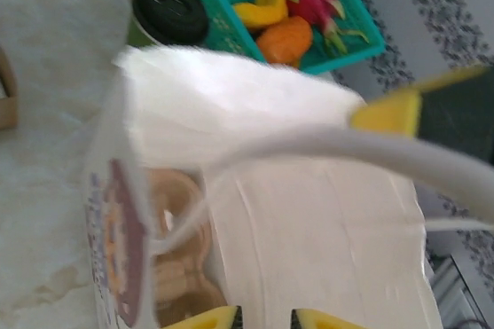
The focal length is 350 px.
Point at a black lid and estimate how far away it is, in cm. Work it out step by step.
Position in the image: (168, 10)
Opposite edges: (134, 13), (206, 13)
Size in the image = 206 - 134 = 72 px
Real size ≈ 8.0 cm
Depth = focal length · real size / size in the image = 350 · 8.0 / 72 = 38.9 cm
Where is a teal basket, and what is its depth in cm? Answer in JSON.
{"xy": [230, 36], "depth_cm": 48.3}
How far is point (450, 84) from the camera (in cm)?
14.1
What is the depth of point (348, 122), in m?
0.175
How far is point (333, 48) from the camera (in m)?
0.653
